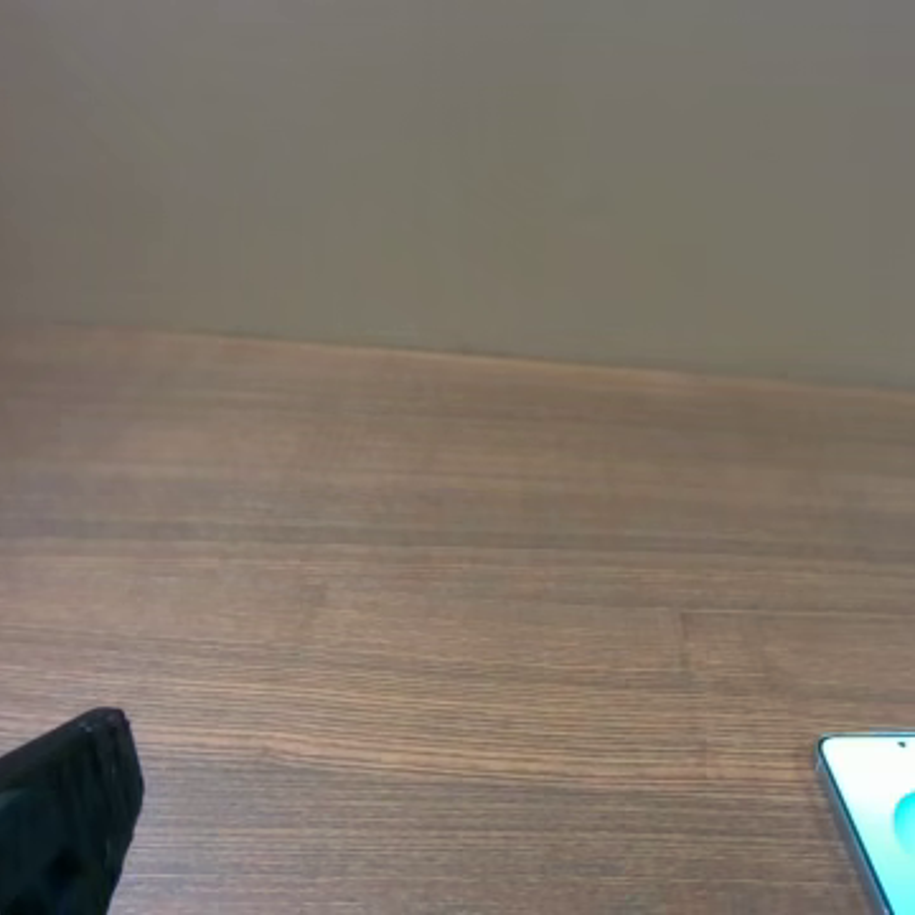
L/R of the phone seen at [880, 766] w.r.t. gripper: right
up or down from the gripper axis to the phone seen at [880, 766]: down
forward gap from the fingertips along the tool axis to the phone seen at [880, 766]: 0.16 m
